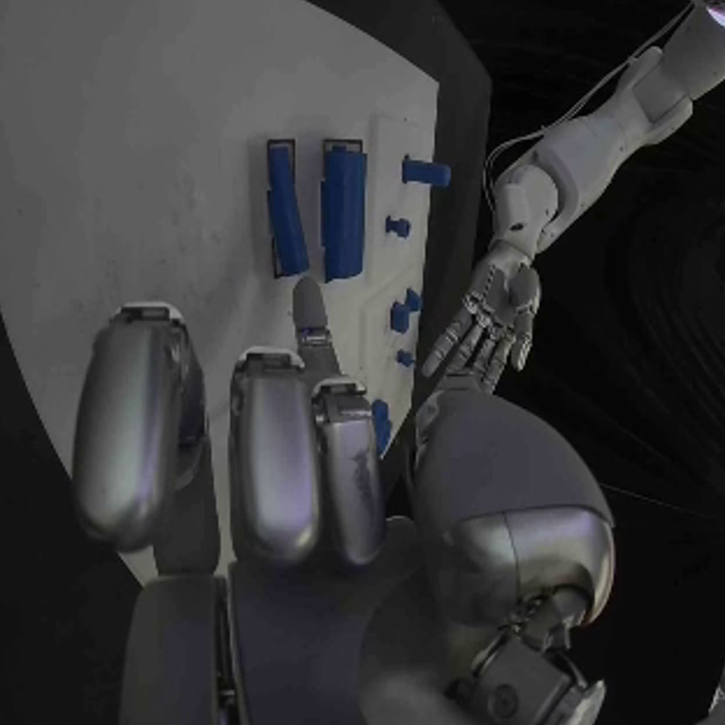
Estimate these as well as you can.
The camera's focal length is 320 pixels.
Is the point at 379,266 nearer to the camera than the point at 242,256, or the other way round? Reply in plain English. Weighing the point at 242,256 against the point at 379,266 for camera distance, the nearer is the point at 242,256.
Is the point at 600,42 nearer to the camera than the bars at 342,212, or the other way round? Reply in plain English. Weighing the bars at 342,212 against the point at 600,42 for camera distance, the nearer is the bars at 342,212.
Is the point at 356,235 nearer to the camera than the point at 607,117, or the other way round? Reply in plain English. Weighing the point at 607,117 against the point at 356,235 for camera distance, the nearer is the point at 356,235.
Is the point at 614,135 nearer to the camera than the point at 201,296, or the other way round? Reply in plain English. Weighing the point at 201,296 against the point at 614,135 for camera distance, the nearer is the point at 201,296.
